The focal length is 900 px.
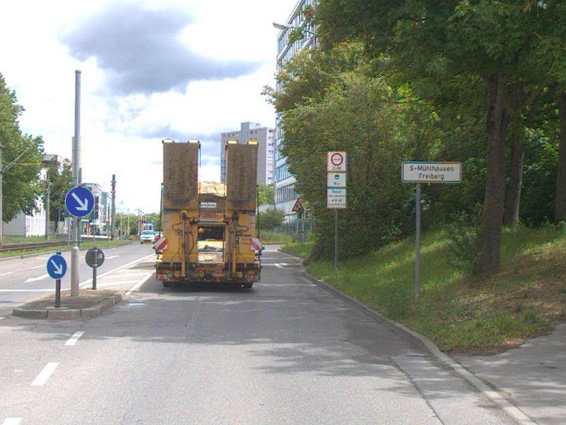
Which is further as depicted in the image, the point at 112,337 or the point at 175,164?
the point at 175,164

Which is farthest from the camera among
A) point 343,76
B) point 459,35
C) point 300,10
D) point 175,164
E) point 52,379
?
point 343,76

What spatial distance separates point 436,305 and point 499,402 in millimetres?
6689

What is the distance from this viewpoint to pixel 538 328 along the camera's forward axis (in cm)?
1227

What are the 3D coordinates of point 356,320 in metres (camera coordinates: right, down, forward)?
(1.24, 1.74, 15.30)

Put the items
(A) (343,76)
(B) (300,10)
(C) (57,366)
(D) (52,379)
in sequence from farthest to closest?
1. (A) (343,76)
2. (B) (300,10)
3. (C) (57,366)
4. (D) (52,379)

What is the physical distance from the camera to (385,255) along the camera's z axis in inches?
1179

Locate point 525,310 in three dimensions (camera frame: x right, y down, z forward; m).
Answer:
(3.55, 1.37, 13.34)

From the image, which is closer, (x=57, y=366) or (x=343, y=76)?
(x=57, y=366)

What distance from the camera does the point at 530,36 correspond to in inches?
534

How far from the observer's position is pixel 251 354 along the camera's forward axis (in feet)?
35.6

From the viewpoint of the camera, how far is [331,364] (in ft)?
33.5

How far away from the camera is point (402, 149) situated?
31976 mm

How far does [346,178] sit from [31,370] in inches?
763

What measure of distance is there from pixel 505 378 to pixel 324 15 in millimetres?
7608

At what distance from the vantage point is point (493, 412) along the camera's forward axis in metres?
7.60

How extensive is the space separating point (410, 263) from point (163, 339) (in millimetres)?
12742

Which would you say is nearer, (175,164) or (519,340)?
(519,340)

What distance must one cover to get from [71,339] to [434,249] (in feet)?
48.6

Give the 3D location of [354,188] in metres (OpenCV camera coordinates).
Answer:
(2.66, -0.84, 33.86)

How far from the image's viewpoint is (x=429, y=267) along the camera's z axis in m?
22.0

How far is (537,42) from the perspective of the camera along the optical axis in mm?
13749

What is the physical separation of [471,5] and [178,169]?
9.80 meters
